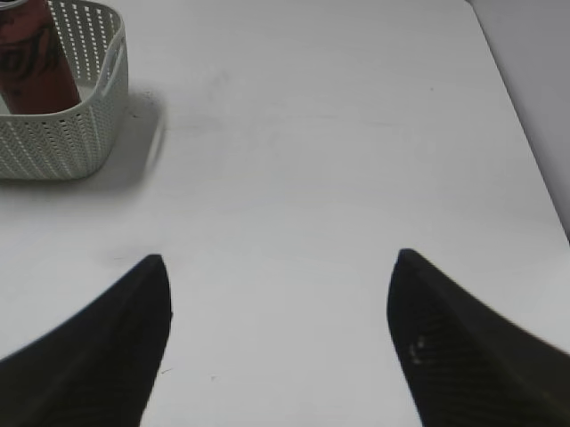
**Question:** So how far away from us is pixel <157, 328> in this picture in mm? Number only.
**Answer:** 107

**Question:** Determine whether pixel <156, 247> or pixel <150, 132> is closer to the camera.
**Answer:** pixel <156, 247>

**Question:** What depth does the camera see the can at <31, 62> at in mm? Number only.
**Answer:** 319

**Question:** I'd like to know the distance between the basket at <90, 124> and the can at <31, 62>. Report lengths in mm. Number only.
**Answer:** 59

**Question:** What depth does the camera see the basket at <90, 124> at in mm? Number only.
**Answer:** 329

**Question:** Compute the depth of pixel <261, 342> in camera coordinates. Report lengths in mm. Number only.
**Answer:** 300

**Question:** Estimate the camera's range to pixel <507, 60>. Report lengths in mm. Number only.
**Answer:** 514

